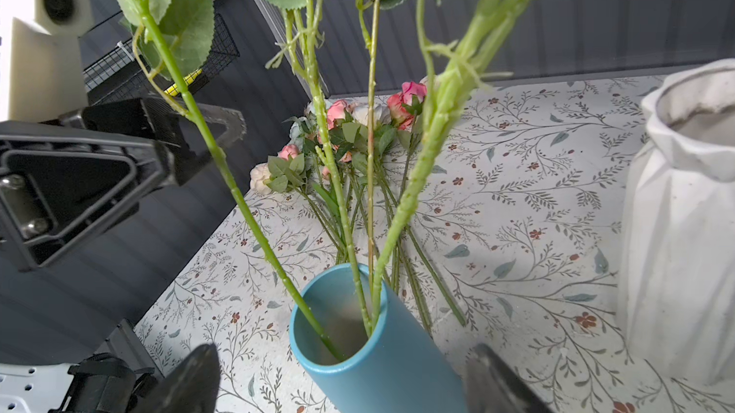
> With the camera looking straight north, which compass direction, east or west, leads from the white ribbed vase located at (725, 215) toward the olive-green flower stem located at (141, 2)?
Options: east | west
west
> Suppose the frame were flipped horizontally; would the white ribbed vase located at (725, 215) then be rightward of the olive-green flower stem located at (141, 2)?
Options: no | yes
no
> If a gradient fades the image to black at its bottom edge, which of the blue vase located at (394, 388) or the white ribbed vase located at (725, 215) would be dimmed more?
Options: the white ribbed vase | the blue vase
the blue vase
